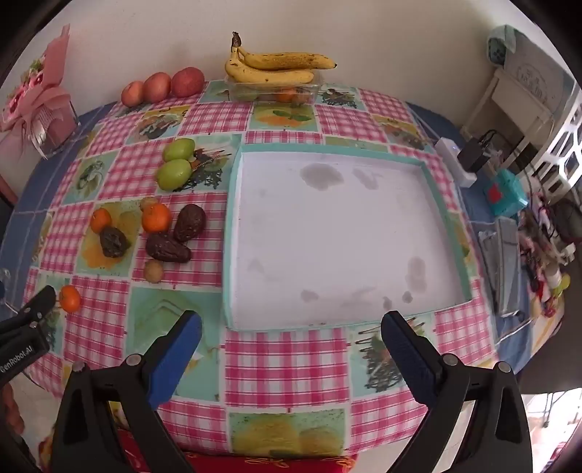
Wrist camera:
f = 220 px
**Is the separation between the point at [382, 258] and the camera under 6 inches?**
no

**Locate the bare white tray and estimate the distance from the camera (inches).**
[233, 233], 9.5 inches

